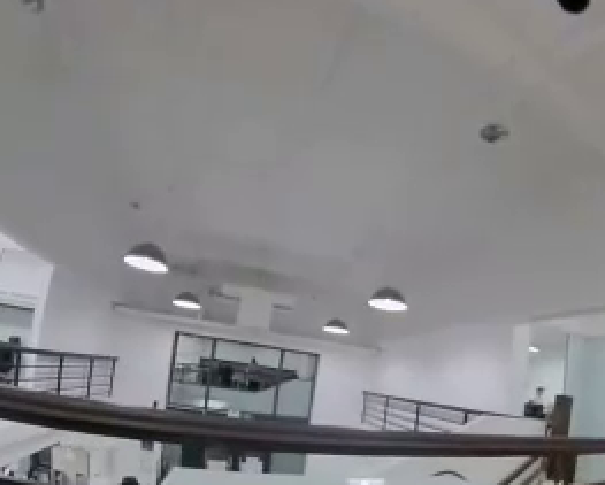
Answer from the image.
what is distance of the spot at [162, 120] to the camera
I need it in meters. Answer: 4.100 meters or so.
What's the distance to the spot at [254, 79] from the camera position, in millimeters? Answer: Around 3357 millimeters.
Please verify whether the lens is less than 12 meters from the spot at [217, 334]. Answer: yes
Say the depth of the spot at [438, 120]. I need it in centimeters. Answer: About 315.3 centimeters.
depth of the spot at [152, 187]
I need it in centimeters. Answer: Close to 536.8 centimeters.
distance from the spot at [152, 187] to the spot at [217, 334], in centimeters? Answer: Straight line: 279.7 centimeters.
